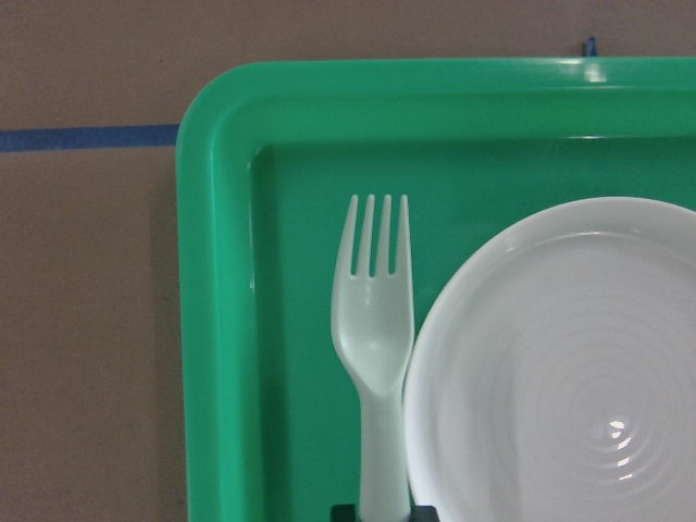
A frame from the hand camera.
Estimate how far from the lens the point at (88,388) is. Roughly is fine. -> 22 centimetres.
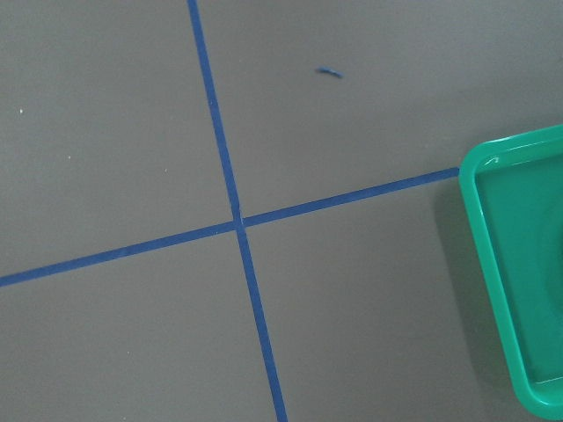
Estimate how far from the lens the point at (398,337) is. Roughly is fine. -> 41 centimetres.
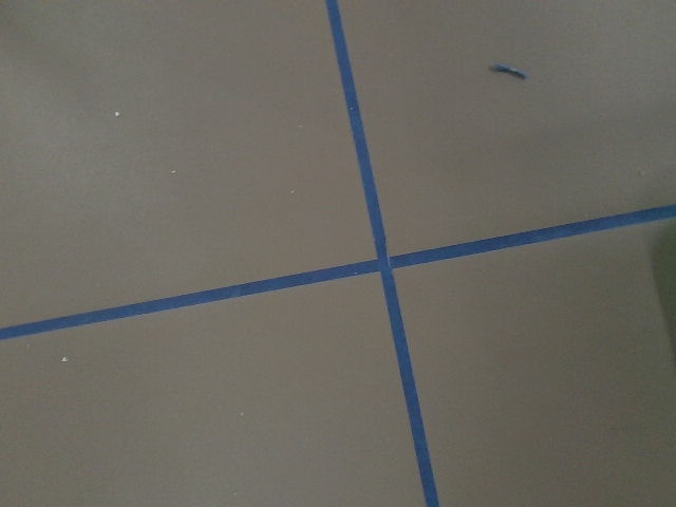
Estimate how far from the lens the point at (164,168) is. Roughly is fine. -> 43 centimetres.
